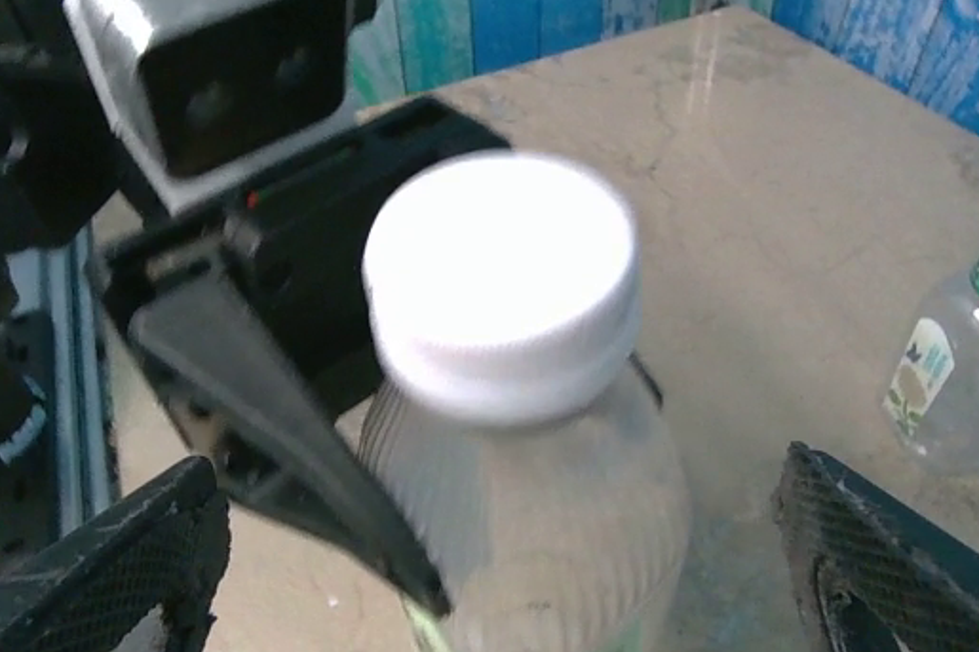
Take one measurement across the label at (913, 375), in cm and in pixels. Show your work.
True size ≈ 2.6 cm
Edges: (897, 367), (942, 389)
Apparent size = √((942 − 897)² + (389 − 367)²) = 50 px
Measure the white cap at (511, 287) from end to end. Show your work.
True size ≈ 3.8 cm
Edges: (365, 287), (637, 287)
Apparent size = 637 − 365 = 272 px
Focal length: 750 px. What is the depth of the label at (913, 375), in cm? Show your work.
Depth = focal length × true size ÷ apparent size = 750 × 2.6 ÷ 50 = 39.0 cm
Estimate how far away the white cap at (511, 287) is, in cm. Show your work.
Depth = focal length × true size ÷ apparent size = 750 × 3.8 ÷ 272 = 10.5 cm
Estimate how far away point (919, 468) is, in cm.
40.6
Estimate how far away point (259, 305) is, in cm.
17.1
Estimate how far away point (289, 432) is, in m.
0.138
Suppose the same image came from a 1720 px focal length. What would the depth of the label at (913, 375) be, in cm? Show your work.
Depth = focal length × true size ÷ apparent size = 1720 × 2.6 ÷ 50 = 89.4 cm
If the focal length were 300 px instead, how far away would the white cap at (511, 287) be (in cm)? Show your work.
Depth = focal length × true size ÷ apparent size = 300 × 3.8 ÷ 272 = 4.2 cm
